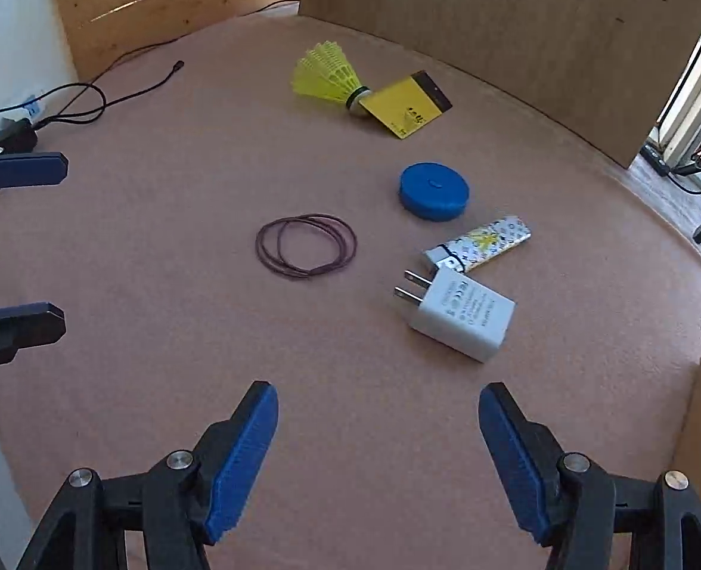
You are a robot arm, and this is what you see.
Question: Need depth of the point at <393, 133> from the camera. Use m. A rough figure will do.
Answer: 0.29

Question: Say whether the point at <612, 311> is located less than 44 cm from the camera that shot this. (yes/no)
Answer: yes

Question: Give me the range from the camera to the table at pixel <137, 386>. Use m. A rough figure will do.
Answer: 0.17

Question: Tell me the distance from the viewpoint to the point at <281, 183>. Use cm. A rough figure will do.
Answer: 25

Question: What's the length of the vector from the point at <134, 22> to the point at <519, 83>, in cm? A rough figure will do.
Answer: 54

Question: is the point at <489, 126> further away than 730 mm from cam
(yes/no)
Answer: no

